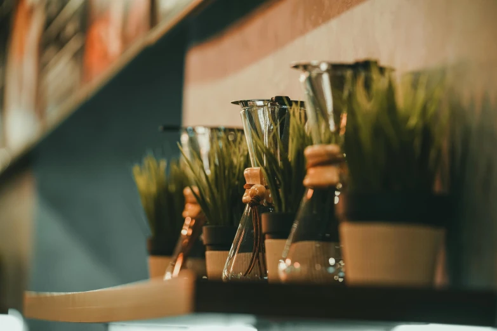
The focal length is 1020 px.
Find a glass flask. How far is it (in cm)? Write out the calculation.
Pixel: (322, 173)
Endpoints: (308, 281), (335, 64)
Size in pixels = √((335 - 308)² + (281 - 64)²) = 219 px
Real size ≈ 22.9 cm
Distance from the camera = focal length · real size / size in pixels = 1020 · 22.9 / 219 = 106.7 cm
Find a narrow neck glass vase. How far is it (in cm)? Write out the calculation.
Pixel: (257, 191)
Endpoints: (243, 279), (272, 98)
Size in pixels = √((272 - 243)² + (279 - 98)²) = 183 px
Real size ≈ 22.9 cm
Distance from the camera = focal length · real size / size in pixels = 1020 · 22.9 / 183 = 127.6 cm
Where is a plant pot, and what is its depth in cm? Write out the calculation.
Pixel: (393, 238)
Endpoints: (344, 257), (449, 216)
Size in pixels = √((449 - 344)² + (257 - 216)²) = 113 px
Real size ≈ 10.8 cm
Distance from the camera = focal length · real size / size in pixels = 1020 · 10.8 / 113 = 97.5 cm
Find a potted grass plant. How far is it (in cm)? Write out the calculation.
Pixel: (395, 182)
Endpoints: (391, 285), (397, 83)
Size in pixels = √((397 - 391)² + (285 - 83)²) = 202 px
Real size ≈ 19.7 cm
Distance from the camera = focal length · real size / size in pixels = 1020 · 19.7 / 202 = 99.5 cm
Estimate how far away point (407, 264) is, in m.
0.979
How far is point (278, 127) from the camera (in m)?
1.240
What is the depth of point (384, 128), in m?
1.008
